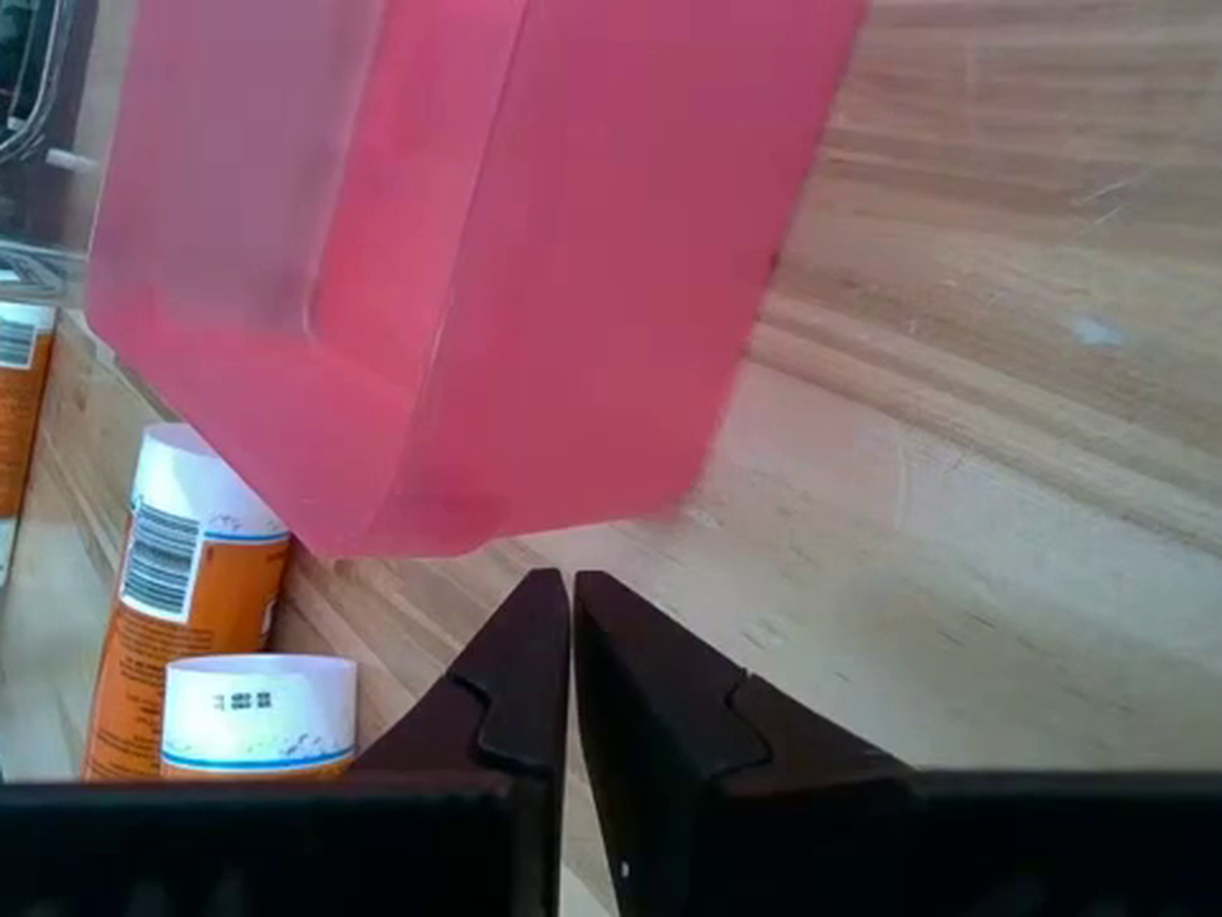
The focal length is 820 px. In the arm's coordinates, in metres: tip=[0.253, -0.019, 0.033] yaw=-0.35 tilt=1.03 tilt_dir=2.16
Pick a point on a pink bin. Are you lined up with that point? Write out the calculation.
Pink bin: pixel (449, 194)
Going straight down, the gripper lands at: (763, 596)
Offset right in the image ≈ -0.090 m
Offset up in the image ≈ 0.107 m
Image right, in the arm's axes = (cos(yaw), sin(yaw)) = (cos(-0.35), sin(-0.35)) = (0.939, -0.343)
Image up, in the arm's axes = (-sin(yaw), cos(yaw)) = (0.343, 0.939)
Move = offset right * image right + offset up * image up = -0.090 * (0.939, -0.343) + 0.107 * (0.343, 0.939) = (-0.048, 0.131) m
Goal = tip + move = (0.253, -0.019) + (-0.048, 0.131) = (0.205, 0.112) m
Length of the move = sqrt((-0.048)^2 + 0.131^2) = 0.140 m
Lined up (within 0.02 m)? 0.140 >= 0.02, so no
